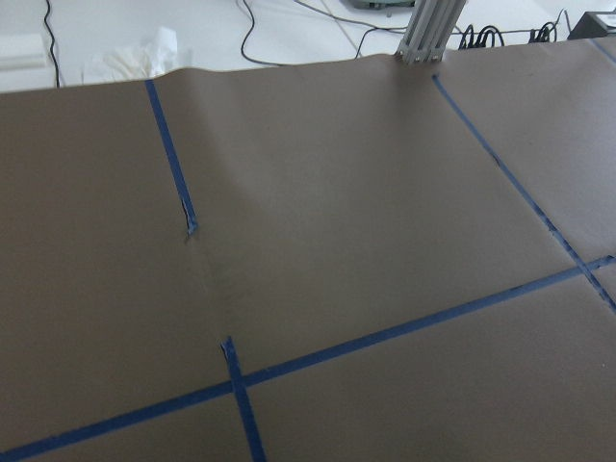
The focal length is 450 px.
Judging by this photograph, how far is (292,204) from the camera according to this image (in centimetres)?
44.5

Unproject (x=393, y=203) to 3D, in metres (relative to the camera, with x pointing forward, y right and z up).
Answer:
(0.468, 0.089, 0.031)

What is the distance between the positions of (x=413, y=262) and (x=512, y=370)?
0.416 feet

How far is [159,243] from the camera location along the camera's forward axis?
0.396 m

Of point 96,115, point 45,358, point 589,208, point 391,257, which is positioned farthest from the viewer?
point 589,208

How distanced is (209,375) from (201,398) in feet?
0.057

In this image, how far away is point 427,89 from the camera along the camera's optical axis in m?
0.586

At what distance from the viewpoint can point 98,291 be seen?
0.365 metres

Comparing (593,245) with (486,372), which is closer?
(486,372)

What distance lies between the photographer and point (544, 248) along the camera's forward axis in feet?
1.543

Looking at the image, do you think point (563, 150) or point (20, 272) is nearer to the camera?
point (20, 272)

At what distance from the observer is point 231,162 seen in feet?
1.510

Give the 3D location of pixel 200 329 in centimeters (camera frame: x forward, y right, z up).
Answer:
(36.2, -8.7, -7.8)

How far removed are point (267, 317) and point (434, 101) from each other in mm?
366

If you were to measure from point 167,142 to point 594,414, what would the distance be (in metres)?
0.469

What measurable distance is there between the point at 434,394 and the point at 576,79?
54.9cm

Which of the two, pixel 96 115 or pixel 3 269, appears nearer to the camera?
pixel 3 269

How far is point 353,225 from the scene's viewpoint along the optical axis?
0.444m

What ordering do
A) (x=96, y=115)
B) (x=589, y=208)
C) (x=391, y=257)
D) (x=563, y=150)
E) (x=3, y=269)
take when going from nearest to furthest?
(x=3, y=269) → (x=391, y=257) → (x=96, y=115) → (x=589, y=208) → (x=563, y=150)

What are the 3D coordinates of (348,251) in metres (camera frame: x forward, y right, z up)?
(0.426, 0.039, -0.017)

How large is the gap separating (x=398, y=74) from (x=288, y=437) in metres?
0.465

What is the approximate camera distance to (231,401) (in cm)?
33.7

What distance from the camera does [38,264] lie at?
368 mm
